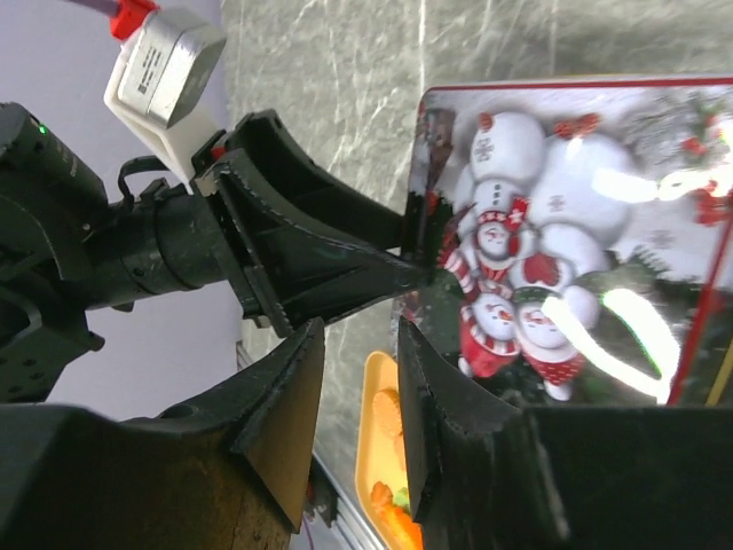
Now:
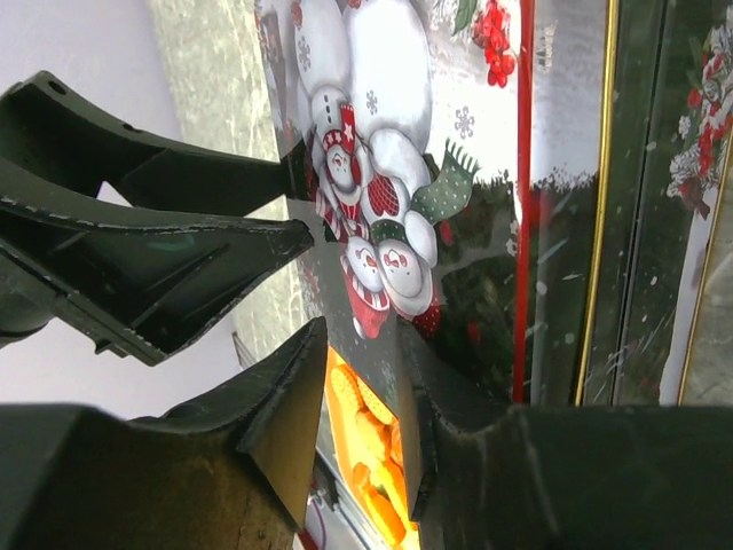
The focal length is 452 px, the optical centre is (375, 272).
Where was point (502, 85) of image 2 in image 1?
[709, 225]
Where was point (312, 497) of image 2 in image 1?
[306, 512]
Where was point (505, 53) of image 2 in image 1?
[719, 208]
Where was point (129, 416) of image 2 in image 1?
[123, 417]
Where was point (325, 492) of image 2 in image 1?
[326, 508]
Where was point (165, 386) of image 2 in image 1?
[165, 389]
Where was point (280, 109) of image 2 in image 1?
[426, 179]
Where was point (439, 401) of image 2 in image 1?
on the gripper
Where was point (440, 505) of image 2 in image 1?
on the gripper
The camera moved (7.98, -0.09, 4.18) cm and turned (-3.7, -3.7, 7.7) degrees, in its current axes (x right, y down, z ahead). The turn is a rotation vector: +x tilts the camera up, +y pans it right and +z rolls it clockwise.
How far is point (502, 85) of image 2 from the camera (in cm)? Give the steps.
Match in image 1: (709, 225)
Lens distortion: small
With the camera's turn undone = (709, 225) rotated by (3.7, 3.7, -7.7) degrees = (749, 143)
Shift in x = 749 - 502 = 247 px
Pixels from centre = 749 - 375 = 374 px
Depth = (focal length * move right - pixels from centre * move ahead) / shift = (452 * 7.98 - 374 * 4.18) / 247 = (3606.96 - 1563.32) / 247 = 2043.64 / 247 = 8.3 cm
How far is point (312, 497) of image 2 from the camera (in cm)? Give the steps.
Match in image 1: (306, 512)
Lens distortion: small
With the camera's turn undone = (306, 512) rotated by (3.7, 3.7, -7.7) degrees = (367, 479)
Shift in x = 367 - 312 = 55 px
Pixels from centre = 367 - 375 = -8 px
Depth = (focal length * move right - pixels from centre * move ahead) / shift = (452 * 7.98 - (-8) * 4.18) / 55 = (3606.96 - (-33.44)) / 55 = 3640.4 / 55 = 66.2 cm
